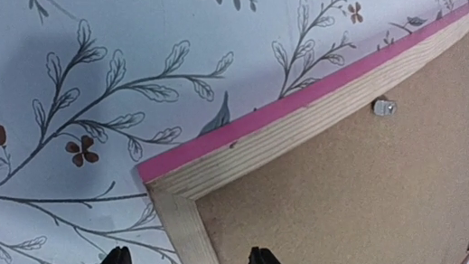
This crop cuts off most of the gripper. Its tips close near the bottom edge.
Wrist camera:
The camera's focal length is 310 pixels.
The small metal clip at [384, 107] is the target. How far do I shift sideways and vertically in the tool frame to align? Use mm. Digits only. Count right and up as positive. [100, 28]
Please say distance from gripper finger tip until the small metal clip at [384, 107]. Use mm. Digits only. 121
